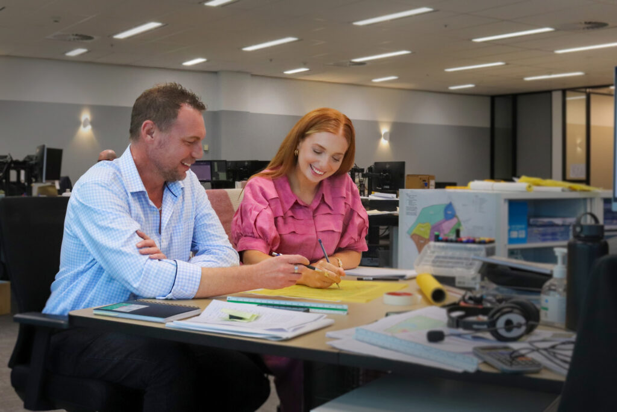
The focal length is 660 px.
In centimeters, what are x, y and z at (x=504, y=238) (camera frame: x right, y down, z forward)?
(31, 5, 105)

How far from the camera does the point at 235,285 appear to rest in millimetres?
1636

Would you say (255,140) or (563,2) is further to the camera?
(255,140)

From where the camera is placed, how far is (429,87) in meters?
14.3

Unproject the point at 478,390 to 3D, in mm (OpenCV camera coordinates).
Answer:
(338, 367, 1316)

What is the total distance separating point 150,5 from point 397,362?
708 cm

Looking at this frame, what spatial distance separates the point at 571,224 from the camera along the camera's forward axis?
1047 mm

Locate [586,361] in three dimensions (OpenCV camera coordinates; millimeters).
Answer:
(350, 196, 832)

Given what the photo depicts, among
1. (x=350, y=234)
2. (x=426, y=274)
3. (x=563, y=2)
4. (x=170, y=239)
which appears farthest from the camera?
(x=563, y=2)

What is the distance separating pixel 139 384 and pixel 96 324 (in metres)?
0.24

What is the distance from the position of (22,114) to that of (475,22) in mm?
6876

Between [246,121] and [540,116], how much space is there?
6.89m

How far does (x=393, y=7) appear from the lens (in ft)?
24.7

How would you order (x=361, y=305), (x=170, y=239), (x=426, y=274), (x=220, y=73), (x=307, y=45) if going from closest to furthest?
(x=426, y=274), (x=361, y=305), (x=170, y=239), (x=307, y=45), (x=220, y=73)

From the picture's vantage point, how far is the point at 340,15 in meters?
7.94

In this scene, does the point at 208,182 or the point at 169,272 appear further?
the point at 208,182

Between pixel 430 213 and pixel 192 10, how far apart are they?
7014mm

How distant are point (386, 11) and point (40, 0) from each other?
3861mm

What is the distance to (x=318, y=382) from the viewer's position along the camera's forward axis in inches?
58.2

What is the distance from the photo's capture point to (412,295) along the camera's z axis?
1.21 metres

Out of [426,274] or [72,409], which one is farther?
[72,409]

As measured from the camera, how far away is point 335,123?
2180 millimetres

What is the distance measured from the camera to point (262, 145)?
1260 cm
